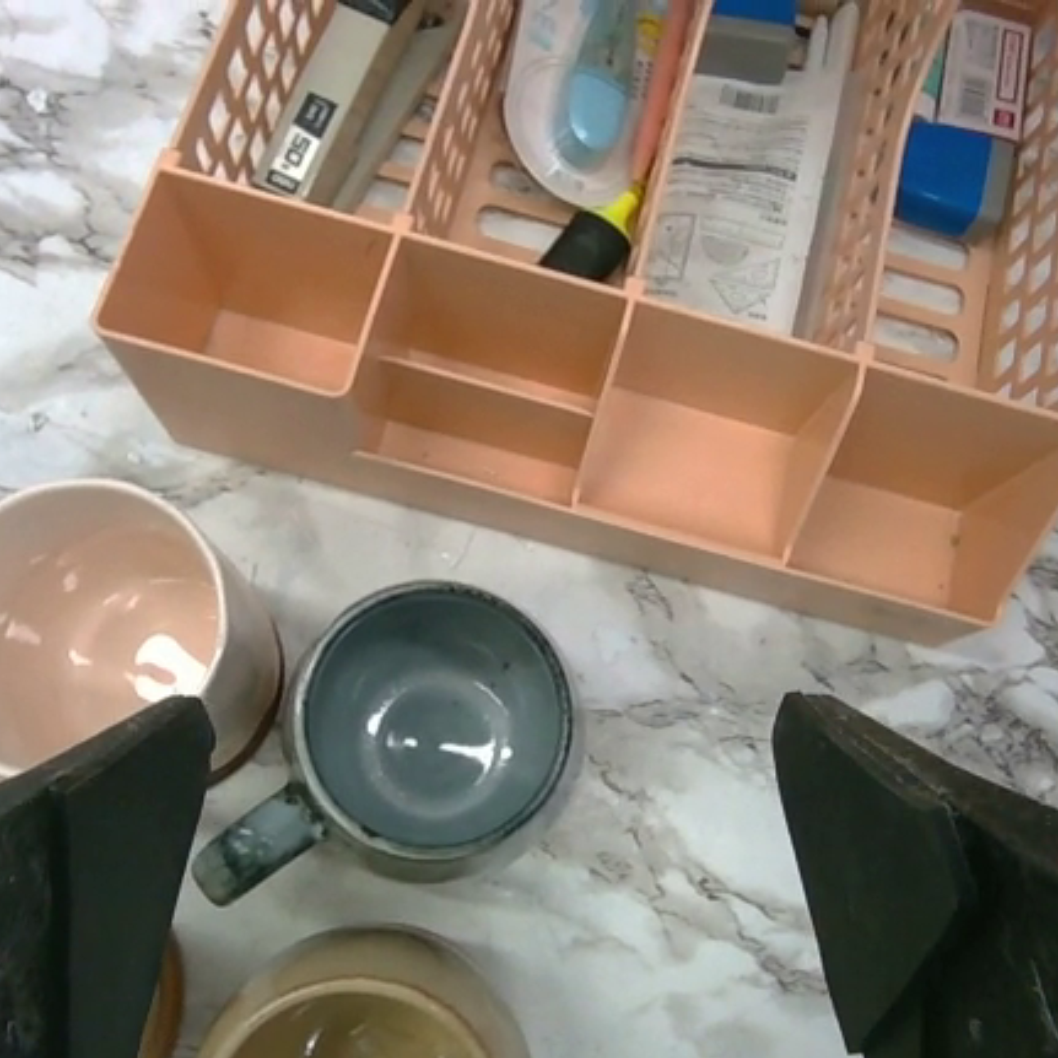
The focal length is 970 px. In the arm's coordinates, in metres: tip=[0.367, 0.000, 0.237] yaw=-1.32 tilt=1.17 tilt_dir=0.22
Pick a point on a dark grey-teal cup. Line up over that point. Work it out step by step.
Dark grey-teal cup: pixel (435, 749)
Spot straight below the gripper: (460, 806)
Offset right in the picture ≈ -0.009 m
Offset up in the picture ≈ 0.021 m
Picture right, in the arm's axes = (cos(yaw), sin(yaw)) = (cos(-1.32), sin(-1.32)) = (0.248, -0.969)
Picture up, in the arm's axes = (-sin(yaw), cos(yaw)) = (0.969, 0.248)
Move = offset right × picture right + offset up × picture up = -0.009 × (0.248, -0.969) + 0.021 × (0.969, 0.248) = (0.018, 0.014) m
New position = tip + move = (0.367, 0.000) + (0.018, 0.014) = (0.385, 0.014) m
Distance to move = √(0.018² + 0.014²) = 0.023 m
Lined up to begin with (within 0.02 m)? 0.023 ≥ 0.02, so no
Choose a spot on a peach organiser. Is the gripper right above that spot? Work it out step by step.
Peach organiser: pixel (293, 317)
Spot straight below the gripper: (460, 806)
Offset right in the picture ≈ -0.070 m
Offset up in the picture ≈ 0.193 m
Picture right, in the arm's axes = (cos(yaw), sin(yaw)) = (cos(-1.32), sin(-1.32)) = (0.248, -0.969)
Picture up, in the arm's axes = (-sin(yaw), cos(yaw)) = (0.969, 0.248)
Move = offset right × picture right + offset up × picture up = -0.070 × (0.248, -0.969) + 0.193 × (0.969, 0.248) = (0.170, 0.116) m
New position = tip + move = (0.367, 0.000) + (0.170, 0.116) = (0.537, 0.116) m
Distance to move = √(0.170² + 0.116²) = 0.206 m
Lined up (within 0.02 m)? 0.206 ≥ 0.02, so no
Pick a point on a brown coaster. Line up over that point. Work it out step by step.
Brown coaster: pixel (168, 1029)
Spot straight below the gripper: (460, 806)
Offset right in the picture ≈ -0.099 m
Offset up in the picture ≈ -0.074 m
Picture right, in the arm's axes = (cos(yaw), sin(yaw)) = (cos(-1.32), sin(-1.32)) = (0.248, -0.969)
Picture up, in the arm's axes = (-sin(yaw), cos(yaw)) = (0.969, 0.248)
Move = offset right × picture right + offset up × picture up = -0.099 × (0.248, -0.969) + (-0.074) × (0.969, 0.248) = (-0.096, 0.078) m
New position = tip + move = (0.367, 0.000) + (-0.096, 0.078) = (0.271, 0.078) m
Distance to move = √((-0.096)² + 0.078²) = 0.124 m
Lined up to begin with (within 0.02 m)? 0.124 ≥ 0.02, so no
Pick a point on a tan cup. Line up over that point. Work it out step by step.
Tan cup: pixel (369, 1056)
Spot straight below the gripper: (460, 806)
Offset right in the picture ≈ -0.031 m
Offset up in the picture ≈ -0.083 m
Picture right, in the arm's axes = (cos(yaw), sin(yaw)) = (cos(-1.32), sin(-1.32)) = (0.248, -0.969)
Picture up, in the arm's axes = (-sin(yaw), cos(yaw)) = (0.969, 0.248)
Move = offset right × picture right + offset up × picture up = -0.031 × (0.248, -0.969) + (-0.083) × (0.969, 0.248) = (-0.088, 0.009) m
New position = tip + move = (0.367, 0.000) + (-0.088, 0.009) = (0.279, 0.009) m
Distance to move = √((-0.088)² + 0.009²) = 0.088 m
Lined up to begin with (within 0.02 m)? 0.088 ≥ 0.02, so no
